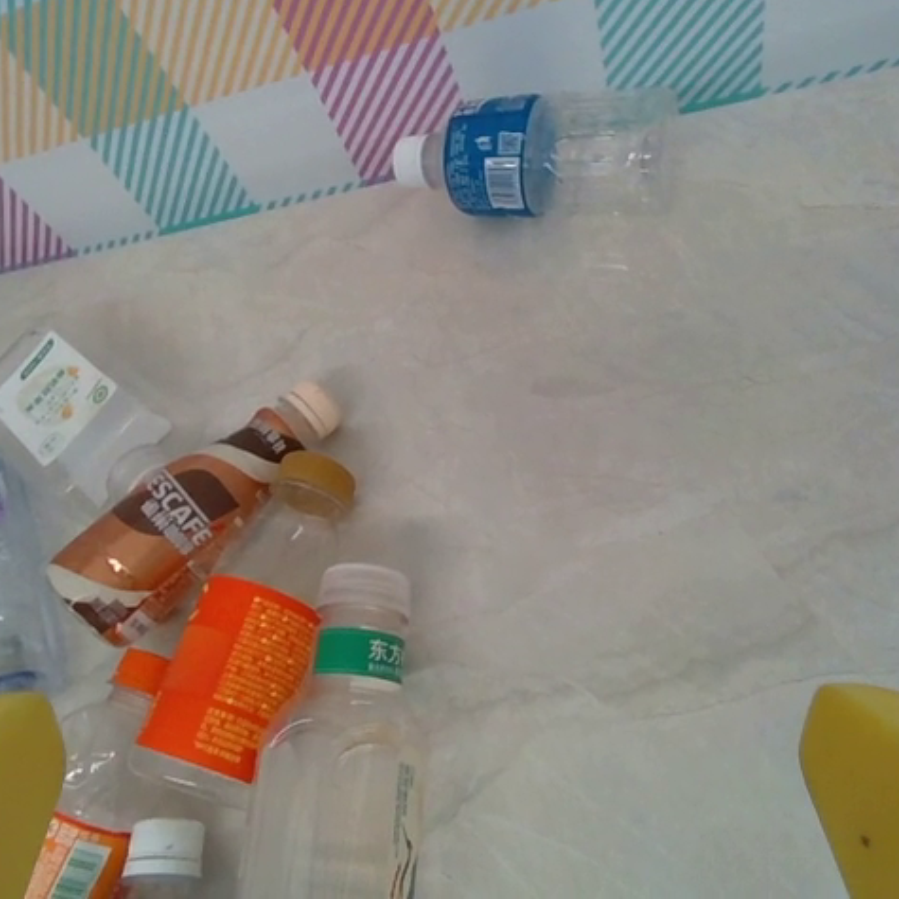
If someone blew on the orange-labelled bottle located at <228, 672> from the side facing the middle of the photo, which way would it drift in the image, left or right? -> left
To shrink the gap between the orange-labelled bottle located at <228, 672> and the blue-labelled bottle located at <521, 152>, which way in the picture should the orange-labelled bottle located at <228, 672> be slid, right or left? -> right
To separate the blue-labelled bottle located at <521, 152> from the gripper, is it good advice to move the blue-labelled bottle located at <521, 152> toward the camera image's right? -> yes
